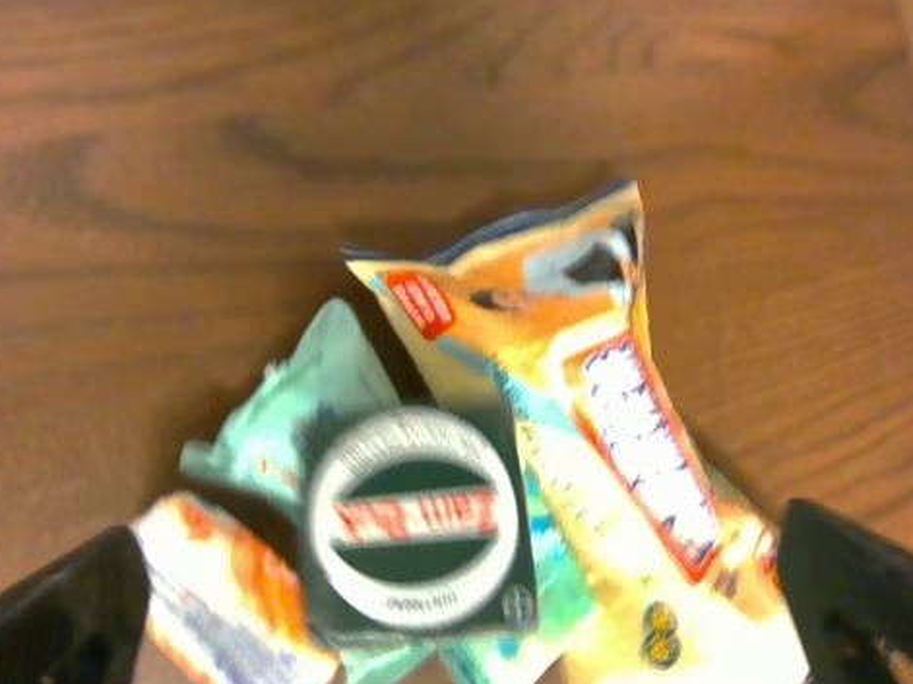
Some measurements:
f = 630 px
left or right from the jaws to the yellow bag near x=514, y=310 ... right
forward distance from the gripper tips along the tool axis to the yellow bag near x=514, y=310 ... 12.9 centimetres
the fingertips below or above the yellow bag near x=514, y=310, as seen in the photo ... below
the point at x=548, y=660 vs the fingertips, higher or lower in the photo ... lower
